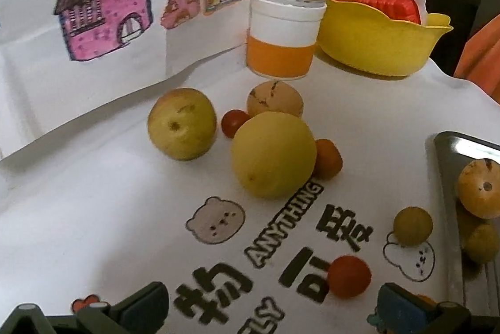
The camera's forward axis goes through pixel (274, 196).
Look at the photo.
Hey, could you tell me where the white-and-orange jar sits relative to the gripper camera? Give me x, y, z in mm, with the axes defined as x right, y up, z backward. 14, 195, -296
